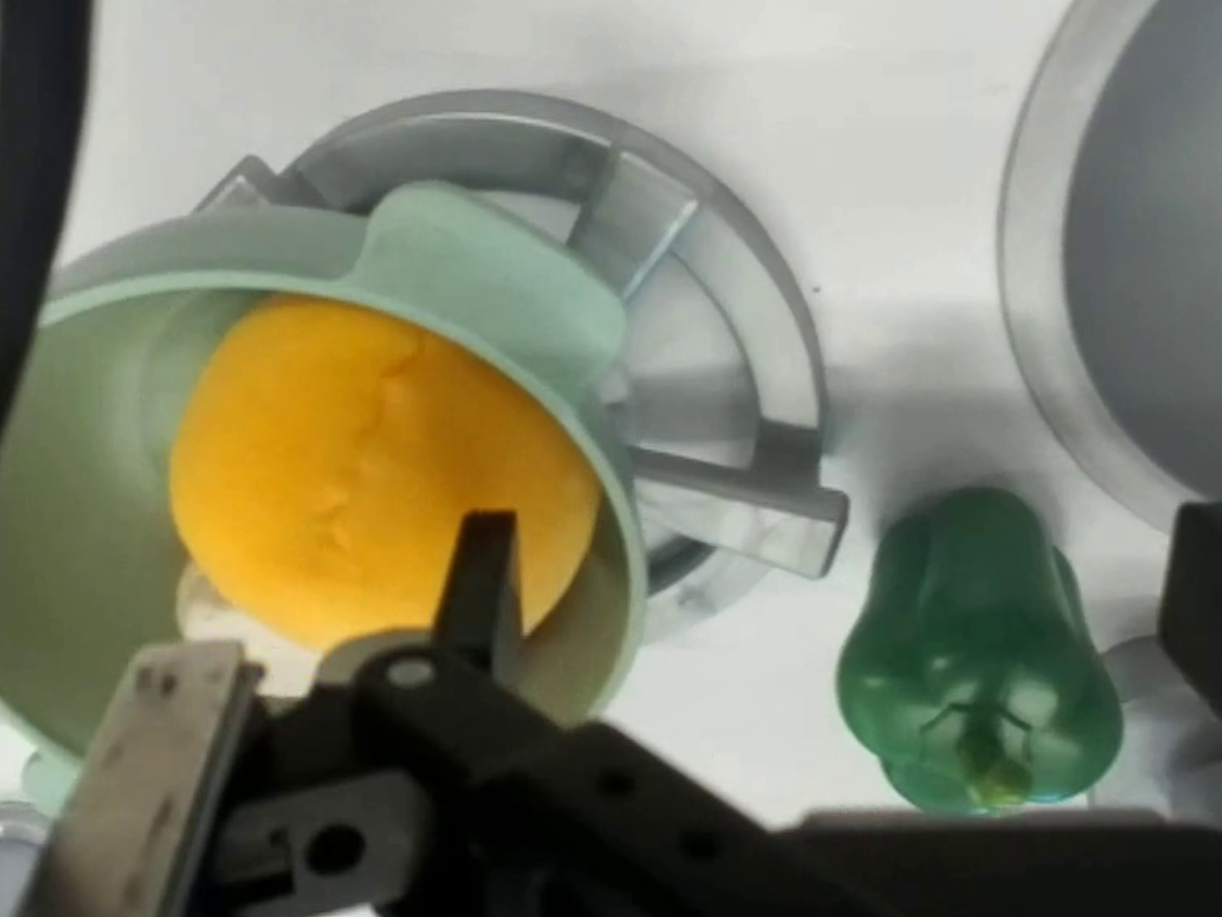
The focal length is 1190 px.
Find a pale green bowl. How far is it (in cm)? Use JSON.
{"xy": [436, 259], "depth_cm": 15.4}
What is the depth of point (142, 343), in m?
0.194
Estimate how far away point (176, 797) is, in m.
0.095
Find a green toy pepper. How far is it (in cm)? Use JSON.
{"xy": [979, 701], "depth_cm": 20.3}
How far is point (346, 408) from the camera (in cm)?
17.0
